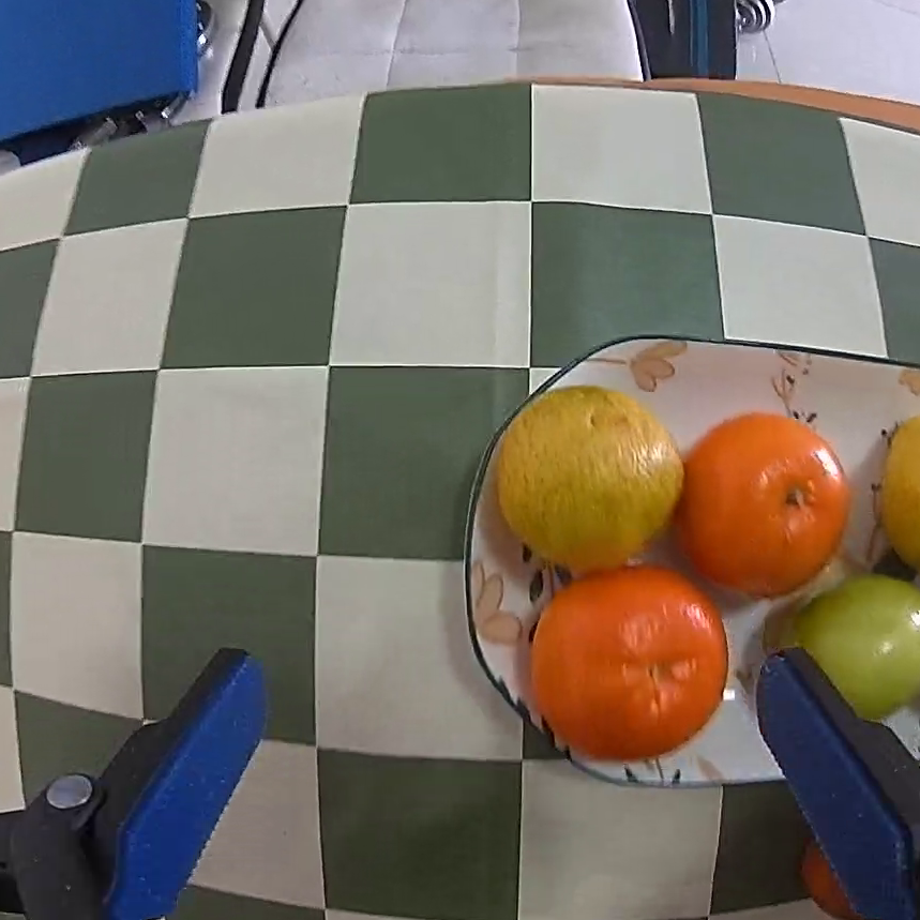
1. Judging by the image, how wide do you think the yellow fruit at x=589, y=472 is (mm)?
roughly 53 mm
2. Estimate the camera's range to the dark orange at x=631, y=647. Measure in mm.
roughly 178 mm
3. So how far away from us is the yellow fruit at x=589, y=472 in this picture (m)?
roughly 0.179 m
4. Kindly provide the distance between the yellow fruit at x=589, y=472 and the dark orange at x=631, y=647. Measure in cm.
roughly 5.0 cm
